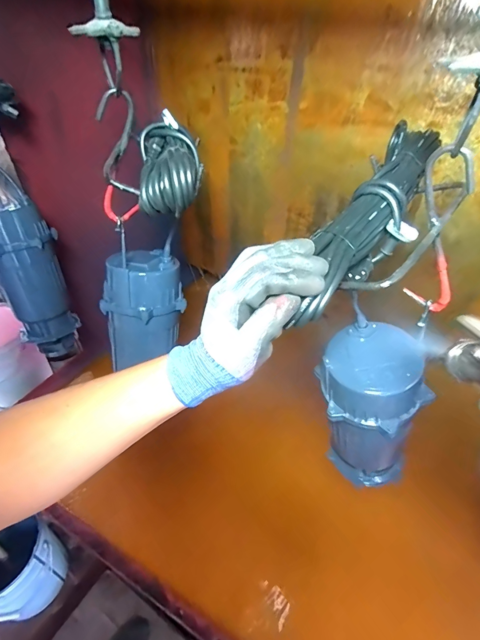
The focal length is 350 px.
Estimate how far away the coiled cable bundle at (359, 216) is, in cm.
38.8
